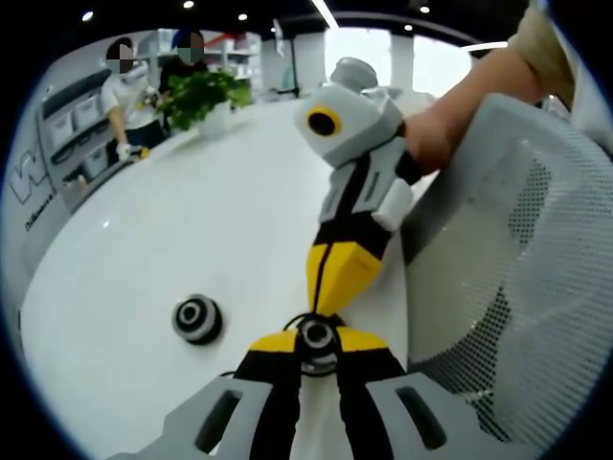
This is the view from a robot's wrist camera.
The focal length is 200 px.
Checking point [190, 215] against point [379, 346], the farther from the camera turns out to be point [190, 215].
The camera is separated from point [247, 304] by 16.1 cm.
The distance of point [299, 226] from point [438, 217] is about 15.7 cm.
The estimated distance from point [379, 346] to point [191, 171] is 49.8 cm.
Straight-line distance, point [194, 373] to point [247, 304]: 7.8 cm.
